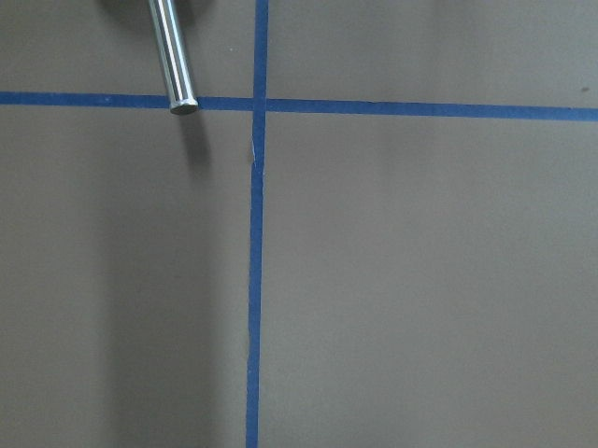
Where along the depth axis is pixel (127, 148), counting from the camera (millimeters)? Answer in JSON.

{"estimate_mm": 339}

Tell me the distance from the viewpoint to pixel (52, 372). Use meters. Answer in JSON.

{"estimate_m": 0.348}

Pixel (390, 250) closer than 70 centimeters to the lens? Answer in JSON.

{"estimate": true}

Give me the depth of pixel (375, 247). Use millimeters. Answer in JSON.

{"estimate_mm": 347}

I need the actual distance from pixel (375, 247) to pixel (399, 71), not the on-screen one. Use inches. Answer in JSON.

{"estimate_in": 5.5}

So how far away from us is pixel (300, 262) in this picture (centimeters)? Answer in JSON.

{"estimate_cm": 34.6}

